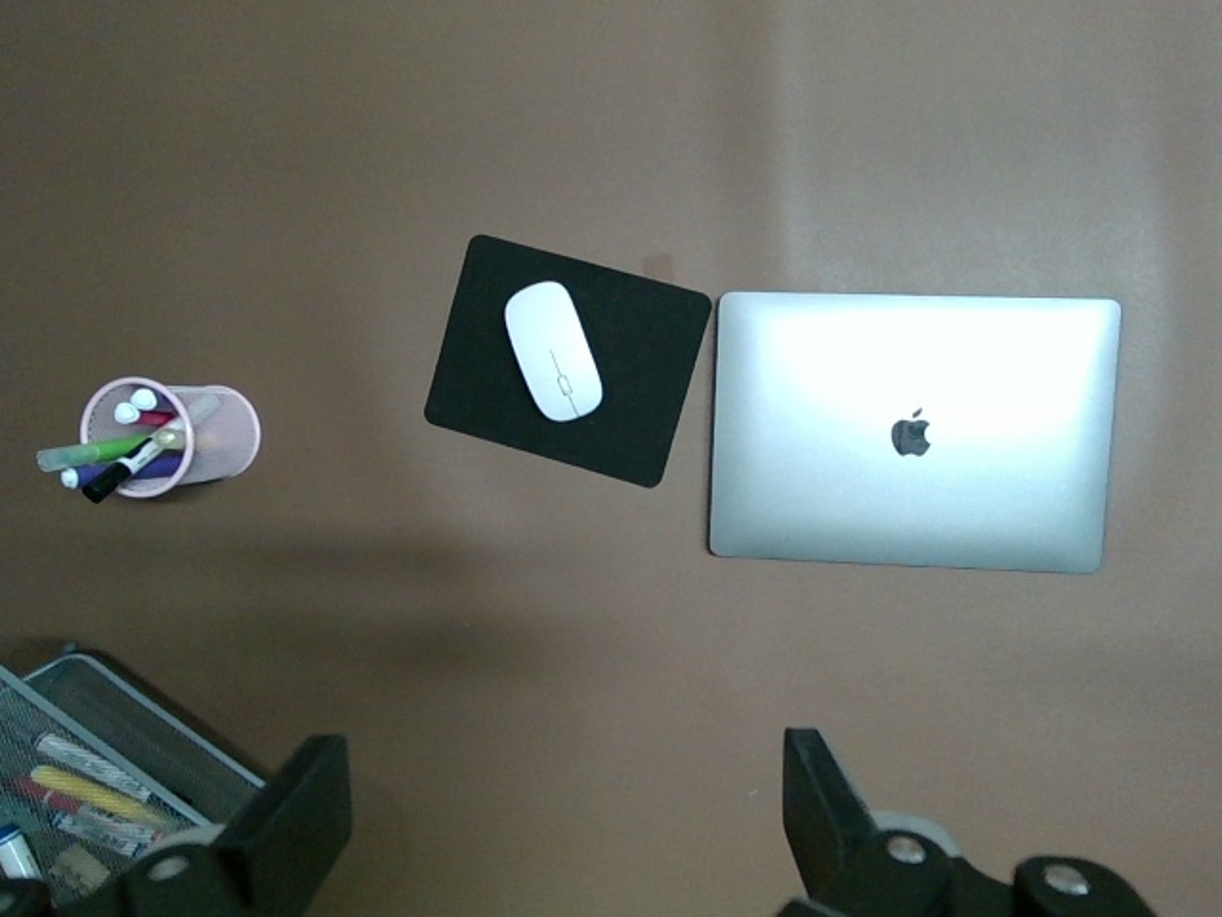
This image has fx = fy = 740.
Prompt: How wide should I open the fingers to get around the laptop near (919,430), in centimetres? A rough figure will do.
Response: 21 centimetres

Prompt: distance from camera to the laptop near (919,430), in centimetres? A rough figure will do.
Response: 58 centimetres

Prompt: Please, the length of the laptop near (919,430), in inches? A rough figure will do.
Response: 12 inches

